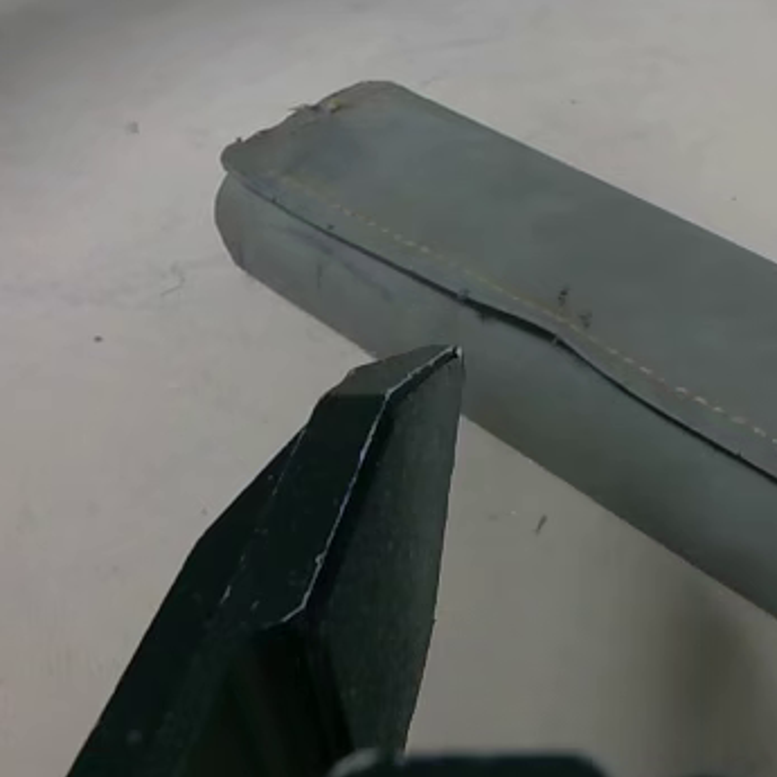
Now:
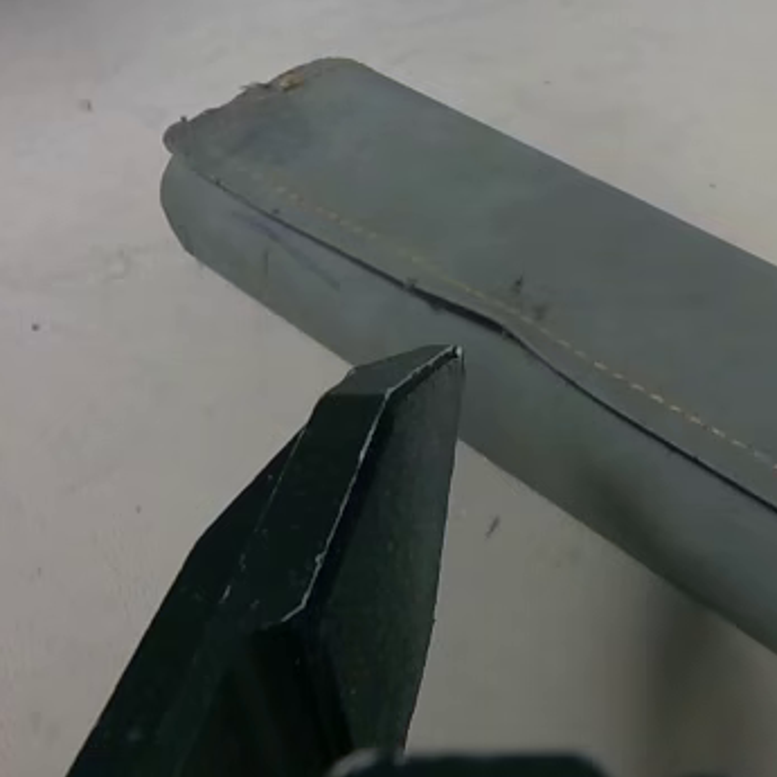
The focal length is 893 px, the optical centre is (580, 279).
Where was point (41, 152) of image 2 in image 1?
[94, 172]
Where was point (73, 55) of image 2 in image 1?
[120, 79]
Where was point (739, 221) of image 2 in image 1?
[762, 235]
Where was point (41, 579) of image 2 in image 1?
[114, 576]
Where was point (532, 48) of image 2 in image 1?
[559, 69]
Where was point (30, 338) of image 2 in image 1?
[92, 350]
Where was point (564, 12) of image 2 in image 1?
[588, 33]
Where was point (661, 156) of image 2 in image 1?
[685, 172]
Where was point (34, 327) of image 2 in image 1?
[96, 340]
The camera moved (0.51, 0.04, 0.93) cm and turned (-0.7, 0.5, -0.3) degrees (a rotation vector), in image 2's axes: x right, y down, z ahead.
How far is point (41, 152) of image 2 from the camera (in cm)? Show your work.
In image 1: (94, 172)
Lens distortion: small
With the camera's turn undone = (94, 172) rotated by (0.7, -0.5, 0.3) degrees = (84, 158)
Shift in x = 84 − 41 = 43 px
Pixels from centre = 84 − 580 = -496 px
Depth = (focal length × move right − pixels from centre × move ahead) / shift = (893 × 0.51 − (-496) × 0.93) / 43 = (455.43 − (-461.28)) / 43 = 916.71 / 43 = 21.3 cm
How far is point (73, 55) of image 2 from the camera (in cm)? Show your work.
In image 1: (120, 79)
Lens distortion: small
With the camera's turn undone = (120, 79) rotated by (0.7, -0.5, 0.3) degrees = (110, 64)
Shift in x = 110 − 73 = 37 px
Pixels from centre = 110 − 580 = -470 px
Depth = (focal length × move right − pixels from centre × move ahead) / shift = (893 × 0.51 − (-470) × 0.93) / 37 = (455.43 − (-437.1)) / 37 = 892.53 / 37 = 24.1 cm
